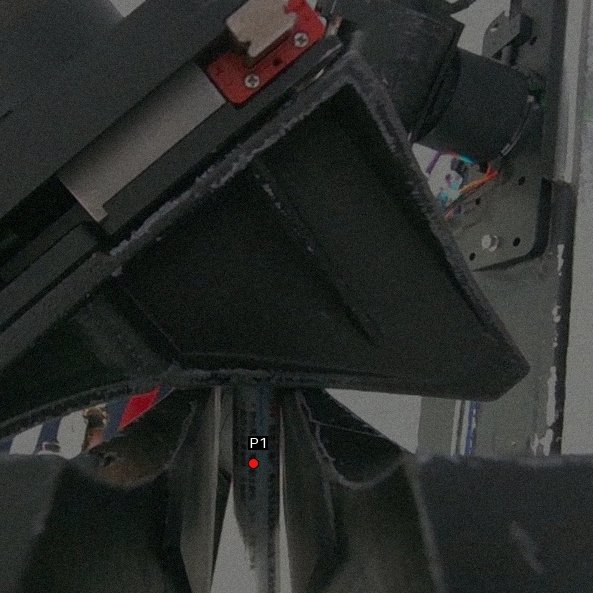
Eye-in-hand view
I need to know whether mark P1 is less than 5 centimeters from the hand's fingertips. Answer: yes
